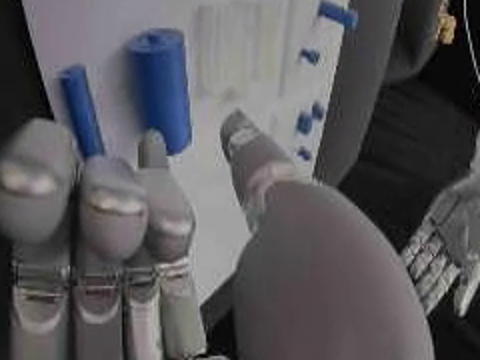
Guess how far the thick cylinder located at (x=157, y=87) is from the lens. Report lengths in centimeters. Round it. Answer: I'd estimate 14 centimeters.
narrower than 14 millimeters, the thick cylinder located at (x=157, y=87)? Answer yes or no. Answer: No
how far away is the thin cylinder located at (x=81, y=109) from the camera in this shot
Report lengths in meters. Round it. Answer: About 0.13 meters from the camera.
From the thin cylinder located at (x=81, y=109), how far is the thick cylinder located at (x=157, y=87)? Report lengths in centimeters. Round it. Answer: Roughly 4 centimeters.
